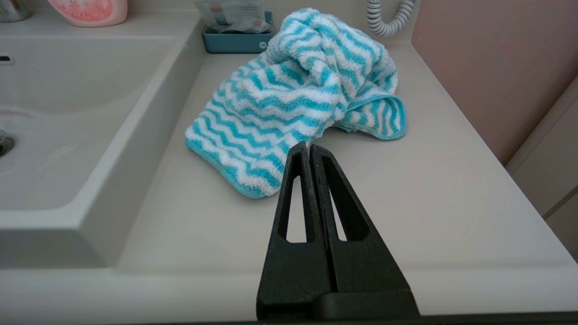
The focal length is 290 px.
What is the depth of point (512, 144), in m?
0.652
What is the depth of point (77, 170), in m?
0.349
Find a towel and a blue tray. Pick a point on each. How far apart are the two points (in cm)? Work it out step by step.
Towel: pixel (316, 85), depth ~ 27.2 cm
Blue tray: pixel (221, 43), depth ~ 45.2 cm
Gap across the image ~ 17.4 cm
Depth gap = 45.2 - 27.2 = 18.0 cm
Straight-line distance = sqrt(gap across the image**2 + depth gap**2) = sqrt(17.4**2 + 18.0**2) = 25.0 cm
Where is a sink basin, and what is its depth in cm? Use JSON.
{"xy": [95, 84], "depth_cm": 42.7}
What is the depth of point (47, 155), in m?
0.386
